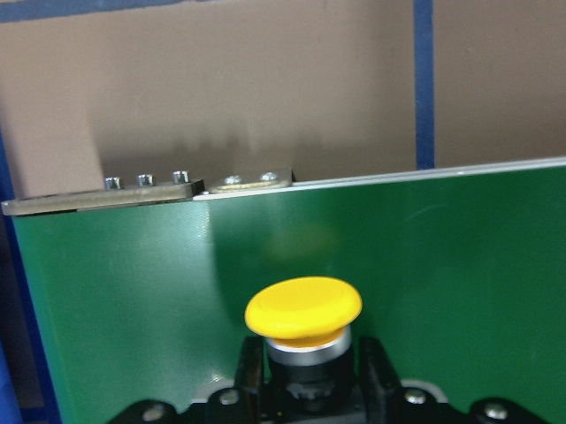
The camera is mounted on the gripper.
1. So how far away from us is the green belt at [442, 265] in this picture?
16.7 cm
2. Find the depth of the spot at pixel [417, 355].
17.5 cm
3. Next: depth of the spot at pixel [340, 117] minus depth of the spot at pixel [256, 375].
9.3 cm
